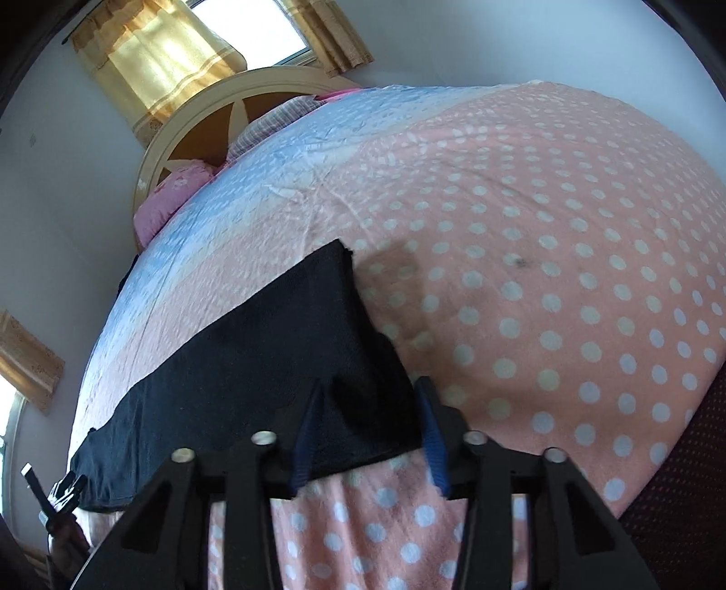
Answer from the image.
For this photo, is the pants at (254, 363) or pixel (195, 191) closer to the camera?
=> I'd say the pants at (254, 363).
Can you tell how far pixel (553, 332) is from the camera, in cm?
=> It's about 9.8 centimetres away.
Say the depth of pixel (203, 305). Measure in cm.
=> Somewhere near 27.8 centimetres.
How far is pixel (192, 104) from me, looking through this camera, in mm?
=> It's 1114 millimetres away.
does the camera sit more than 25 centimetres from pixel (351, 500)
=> nope
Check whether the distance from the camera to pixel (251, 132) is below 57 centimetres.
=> nope
